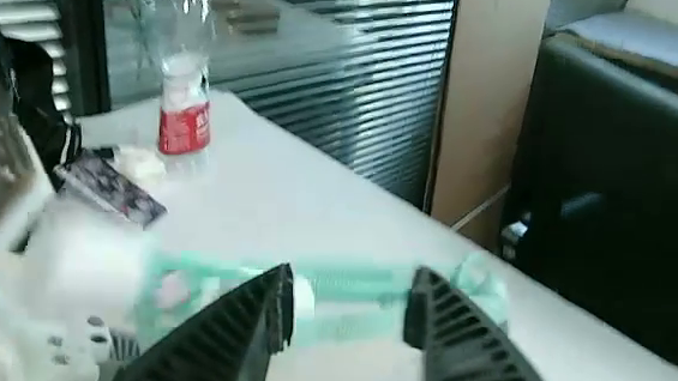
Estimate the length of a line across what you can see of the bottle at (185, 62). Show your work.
True span: about 4.4 cm
Edge pixels: (159, 62), (206, 63)
Span in pixels = sqrt((206 - 159)^2 + (63 - 62)^2) = 47 px
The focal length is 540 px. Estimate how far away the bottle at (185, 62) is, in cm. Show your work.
Depth = focal length * true span / span in pixels = 540 * 4.4 / 47 = 50.6 cm
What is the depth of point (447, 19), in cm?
120.4
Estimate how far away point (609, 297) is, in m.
0.645
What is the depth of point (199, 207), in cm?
55.3
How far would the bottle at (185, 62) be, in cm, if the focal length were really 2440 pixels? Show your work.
Depth = focal length * true span / span in pixels = 2440 * 4.4 / 47 = 228.4 cm
